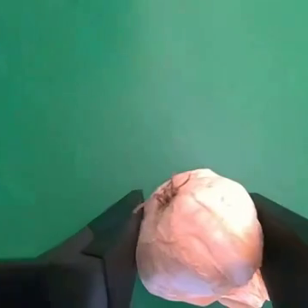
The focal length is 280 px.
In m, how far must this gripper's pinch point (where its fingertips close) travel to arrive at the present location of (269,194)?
0.046

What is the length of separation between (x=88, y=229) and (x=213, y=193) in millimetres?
39

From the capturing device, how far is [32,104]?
15.2cm

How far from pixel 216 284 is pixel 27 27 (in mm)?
165

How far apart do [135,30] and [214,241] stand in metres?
0.125

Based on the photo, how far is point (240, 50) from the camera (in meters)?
0.149

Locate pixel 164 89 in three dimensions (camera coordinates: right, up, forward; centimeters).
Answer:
(0.6, 3.4, 14.8)

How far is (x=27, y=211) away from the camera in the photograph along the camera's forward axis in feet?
0.463

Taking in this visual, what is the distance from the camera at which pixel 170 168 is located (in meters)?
0.139

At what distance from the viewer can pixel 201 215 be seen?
8.3 cm

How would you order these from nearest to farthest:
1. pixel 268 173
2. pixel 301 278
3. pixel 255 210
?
pixel 301 278 → pixel 255 210 → pixel 268 173

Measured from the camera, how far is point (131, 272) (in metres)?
0.084

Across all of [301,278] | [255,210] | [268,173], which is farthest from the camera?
[268,173]

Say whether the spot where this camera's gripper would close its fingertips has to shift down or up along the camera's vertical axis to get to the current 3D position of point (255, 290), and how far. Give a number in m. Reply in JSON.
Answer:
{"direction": "down", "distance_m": 0.035}

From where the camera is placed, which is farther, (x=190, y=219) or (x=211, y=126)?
(x=211, y=126)

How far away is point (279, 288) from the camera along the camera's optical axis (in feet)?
0.258

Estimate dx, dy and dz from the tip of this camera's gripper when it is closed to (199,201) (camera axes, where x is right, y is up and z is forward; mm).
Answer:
(-4, 5, -23)

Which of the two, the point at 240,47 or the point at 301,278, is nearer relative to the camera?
the point at 301,278

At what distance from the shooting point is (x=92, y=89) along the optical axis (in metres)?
0.151

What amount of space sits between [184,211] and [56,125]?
94mm

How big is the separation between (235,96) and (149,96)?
0.046 meters

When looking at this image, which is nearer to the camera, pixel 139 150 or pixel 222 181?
pixel 222 181

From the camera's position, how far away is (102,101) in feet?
0.490

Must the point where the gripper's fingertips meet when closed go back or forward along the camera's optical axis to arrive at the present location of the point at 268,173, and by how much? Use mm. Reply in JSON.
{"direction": "forward", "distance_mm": 26}

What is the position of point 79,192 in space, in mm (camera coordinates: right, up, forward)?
(-37, -19, 141)

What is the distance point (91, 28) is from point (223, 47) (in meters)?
0.075

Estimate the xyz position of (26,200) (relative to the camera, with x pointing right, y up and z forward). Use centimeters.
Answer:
(-6.3, -2.3, 14.2)
